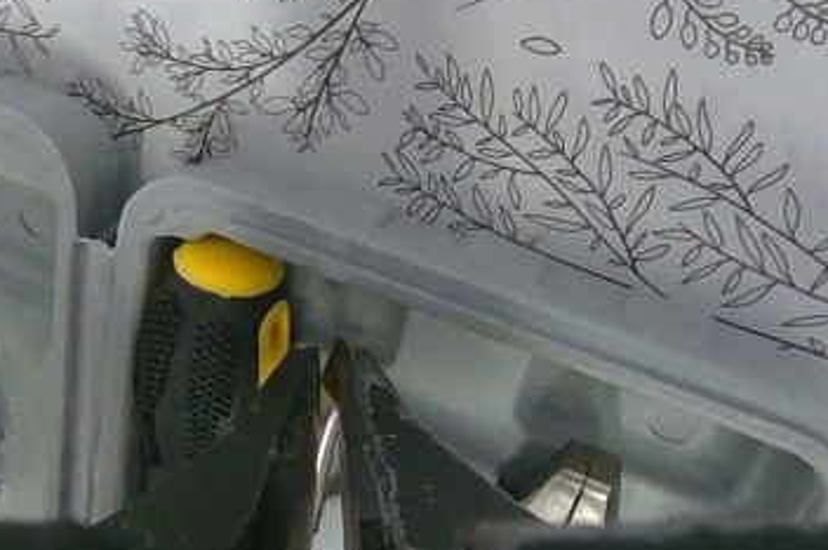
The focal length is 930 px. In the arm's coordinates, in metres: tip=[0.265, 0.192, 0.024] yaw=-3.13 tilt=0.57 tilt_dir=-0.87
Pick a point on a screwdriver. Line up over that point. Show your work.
Screwdriver: pixel (217, 327)
Spot straight below the gripper: (358, 333)
Error right in the image: about -0.017 m
Error up in the image: about 0.008 m
Image right, in the arm's axes = (cos(yaw), sin(yaw)) = (cos(-3.13), sin(-3.13)) = (-1.000, -0.012)
Image up, in the arm's axes = (-sin(yaw), cos(yaw)) = (0.012, -1.000)
Move = error right * image right + error up * image up = -0.017 * (-1.000, -0.012) + 0.008 * (0.012, -1.000) = (0.017, -0.008) m
Target = tip + move = (0.265, 0.192) + (0.017, -0.008) = (0.282, 0.184) m
Distance to move = sqrt(0.017^2 + (-0.008)^2) = 0.019 m
Lined up before the move (within 0.02 m)? 0.019 < 0.02, so yes
